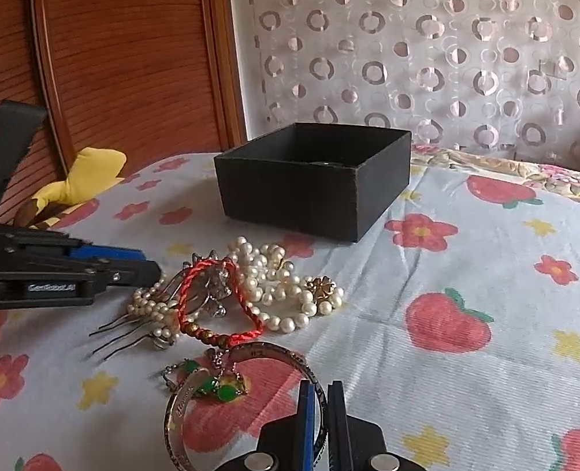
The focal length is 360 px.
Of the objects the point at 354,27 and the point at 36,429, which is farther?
the point at 354,27

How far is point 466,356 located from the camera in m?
0.154

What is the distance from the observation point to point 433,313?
7.23 inches

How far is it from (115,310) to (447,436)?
0.711ft

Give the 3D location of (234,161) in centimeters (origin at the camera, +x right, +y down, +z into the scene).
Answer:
(-4.4, -5.9, 27.8)

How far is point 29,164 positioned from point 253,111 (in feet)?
5.981

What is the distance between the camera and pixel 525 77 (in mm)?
1520

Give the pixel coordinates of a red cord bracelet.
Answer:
(219,308)

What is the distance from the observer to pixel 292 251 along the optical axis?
254 mm

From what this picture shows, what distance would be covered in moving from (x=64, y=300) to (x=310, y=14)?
88.39 inches

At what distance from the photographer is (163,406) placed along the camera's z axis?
0.151 m

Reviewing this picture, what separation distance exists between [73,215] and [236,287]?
0.343m

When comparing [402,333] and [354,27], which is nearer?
[402,333]

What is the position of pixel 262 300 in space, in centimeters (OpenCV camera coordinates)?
(-1.6, 3.6, 19.9)

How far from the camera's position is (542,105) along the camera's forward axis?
1532 millimetres

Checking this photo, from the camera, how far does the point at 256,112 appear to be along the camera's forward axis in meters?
2.383

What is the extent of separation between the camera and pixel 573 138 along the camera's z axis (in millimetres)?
1492

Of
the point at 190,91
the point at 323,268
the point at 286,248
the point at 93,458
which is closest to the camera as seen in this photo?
the point at 93,458
